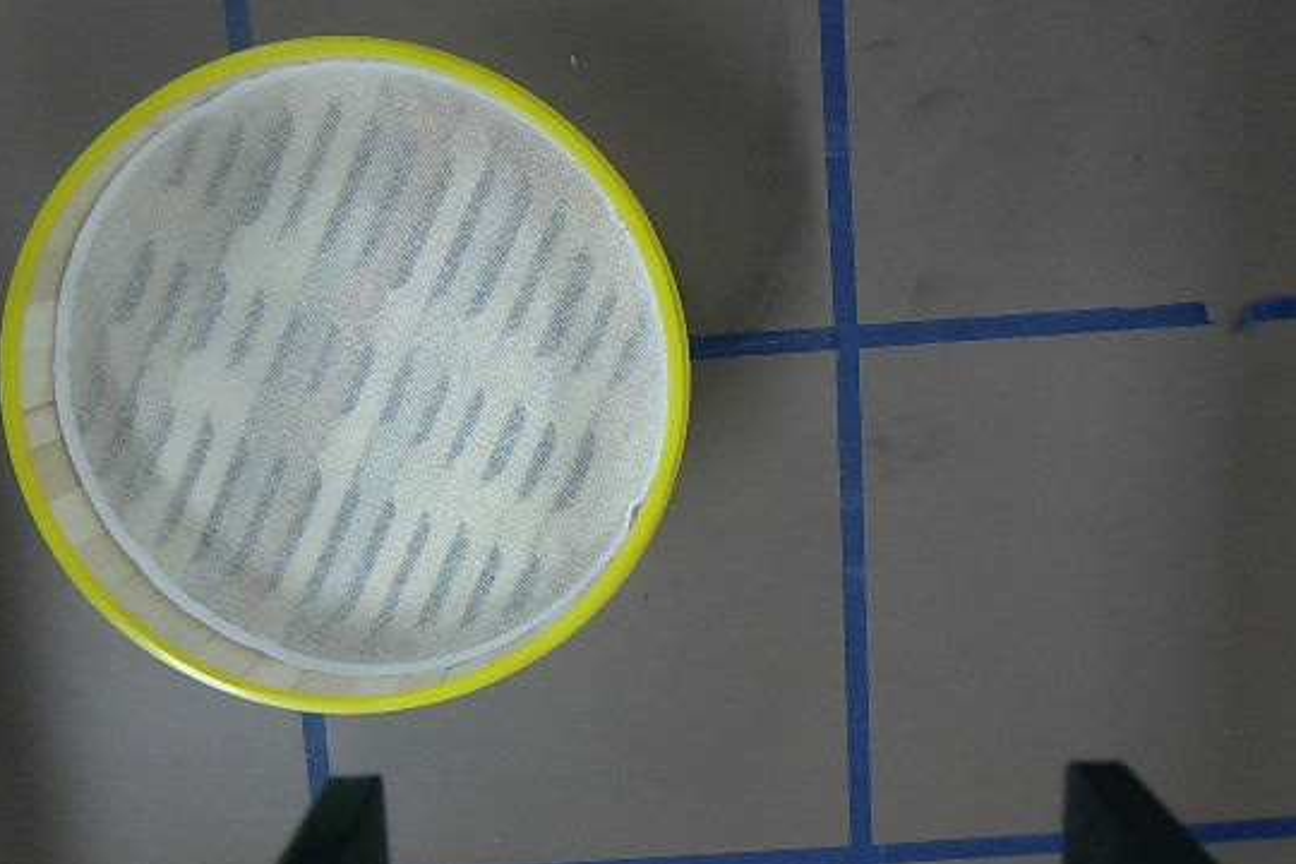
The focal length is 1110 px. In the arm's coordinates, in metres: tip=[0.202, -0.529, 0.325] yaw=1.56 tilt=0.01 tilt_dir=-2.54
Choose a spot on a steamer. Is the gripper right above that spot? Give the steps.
Steamer: pixel (54, 505)
Going straight down, the gripper lands at: (675, 501)
Error right in the image ~ -0.212 m
Error up in the image ~ 0.000 m
Image right, in the arm's axes = (cos(yaw), sin(yaw)) = (cos(1.56), sin(1.56)) = (0.011, 1.000)
Image up, in the arm's axes = (-sin(yaw), cos(yaw)) = (-1.000, 0.011)
Move = error right * image right + error up * image up = -0.212 * (0.011, 1.000) + 0.000 * (-1.000, 0.011) = (-0.002, -0.212) m
Target = tip + move = (0.202, -0.529) + (-0.002, -0.212) = (0.200, -0.741) m
Distance to move = sqrt((-0.002)**2 + (-0.212)**2) = 0.212 m
Lined up (within 0.02 m)? 0.212 >= 0.02, so no
